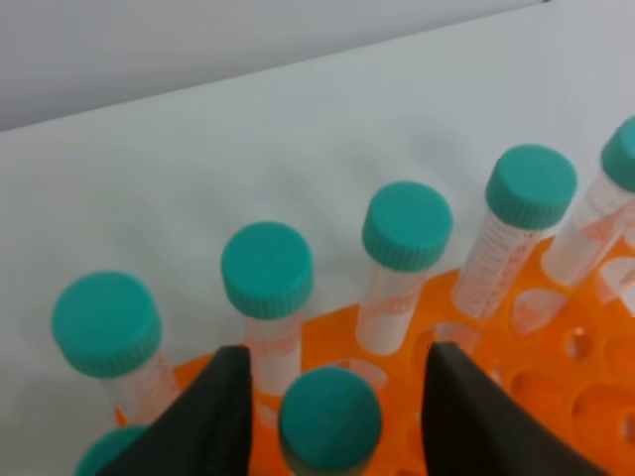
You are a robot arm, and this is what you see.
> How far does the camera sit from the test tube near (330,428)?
Approximately 4.2in.
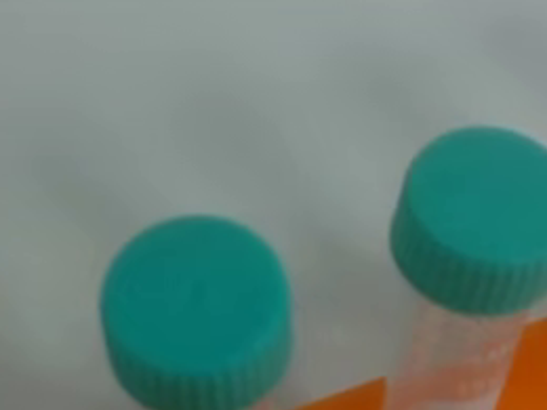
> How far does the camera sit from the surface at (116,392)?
Approximately 9.9in.
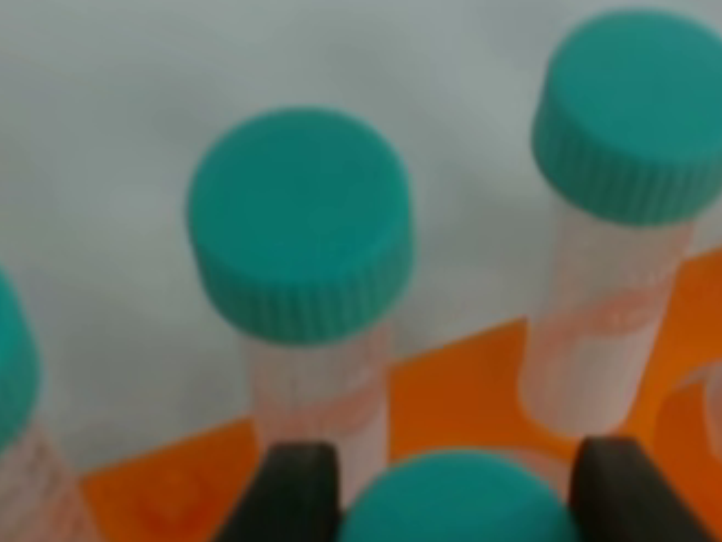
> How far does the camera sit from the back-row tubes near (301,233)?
Approximately 4.4in.
